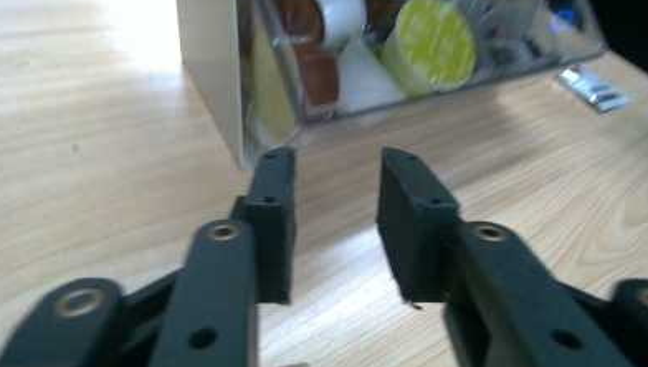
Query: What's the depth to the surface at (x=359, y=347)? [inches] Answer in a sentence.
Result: Along the camera's viewing axis, the surface at (x=359, y=347) is 7.0 inches out.
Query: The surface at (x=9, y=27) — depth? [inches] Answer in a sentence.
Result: In camera coordinates, the surface at (x=9, y=27) has a depth of 10.2 inches.
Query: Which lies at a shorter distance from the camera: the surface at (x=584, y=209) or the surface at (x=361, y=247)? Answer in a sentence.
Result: Measured from the camera, the closer of the surface at (x=584, y=209) and the surface at (x=361, y=247) is the surface at (x=361, y=247).
